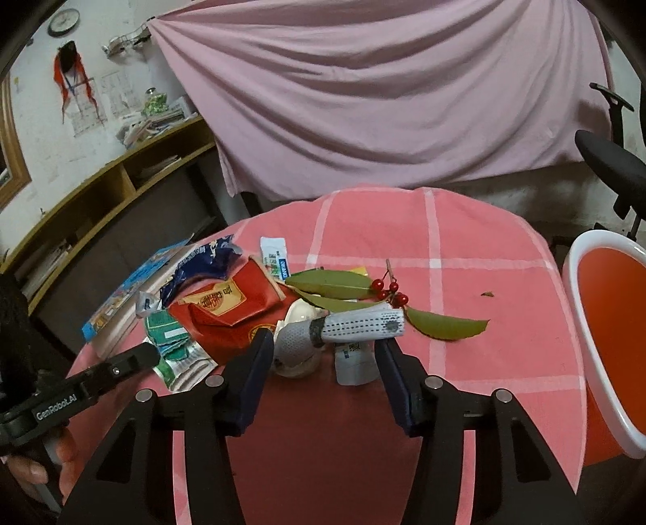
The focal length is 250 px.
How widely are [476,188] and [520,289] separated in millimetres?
940

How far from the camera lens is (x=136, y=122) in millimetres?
718

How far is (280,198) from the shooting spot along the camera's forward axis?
1006 millimetres

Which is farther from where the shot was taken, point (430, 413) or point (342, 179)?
point (342, 179)

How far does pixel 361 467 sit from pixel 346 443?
0.58 inches

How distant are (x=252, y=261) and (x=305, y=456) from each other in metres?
0.13

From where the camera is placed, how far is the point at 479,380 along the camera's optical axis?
101mm

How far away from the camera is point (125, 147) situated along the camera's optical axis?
2.515 ft

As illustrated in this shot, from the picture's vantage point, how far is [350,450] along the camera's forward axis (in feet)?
0.31

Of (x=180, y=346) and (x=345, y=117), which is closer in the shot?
(x=180, y=346)

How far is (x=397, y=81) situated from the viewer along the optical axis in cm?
62.7

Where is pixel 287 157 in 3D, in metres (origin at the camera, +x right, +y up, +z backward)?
(-0.129, 0.439, -0.899)

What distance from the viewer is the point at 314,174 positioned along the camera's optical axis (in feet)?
3.03

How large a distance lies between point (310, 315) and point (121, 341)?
23.1 centimetres

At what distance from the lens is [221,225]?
135.8 centimetres

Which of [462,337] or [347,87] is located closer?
[462,337]

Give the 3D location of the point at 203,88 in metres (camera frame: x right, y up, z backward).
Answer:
(-0.473, 0.734, -0.726)

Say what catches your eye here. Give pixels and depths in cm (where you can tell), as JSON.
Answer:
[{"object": "orange bin", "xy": [605, 323]}, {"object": "grey rolled sock", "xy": [343, 331], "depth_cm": 10.9}, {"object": "desk", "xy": [464, 250], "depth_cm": 17.7}]
